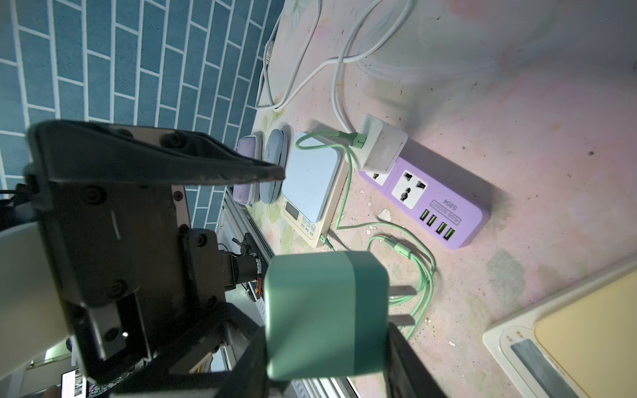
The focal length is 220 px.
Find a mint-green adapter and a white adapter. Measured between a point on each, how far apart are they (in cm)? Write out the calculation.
Mint-green adapter: at (308, 339), depth: about 7.6 cm
White adapter: at (375, 158), depth: about 25.2 cm
Gap across the image: about 11.3 cm
Depth gap = 25.2 - 7.6 = 17.6 cm
Distance = sqrt(gap across the image^2 + depth gap^2) = sqrt(11.3^2 + 17.6^2) = 20.9 cm
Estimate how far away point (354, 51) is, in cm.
37.3
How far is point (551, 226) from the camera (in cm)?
20.2
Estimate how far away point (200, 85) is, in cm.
57.3
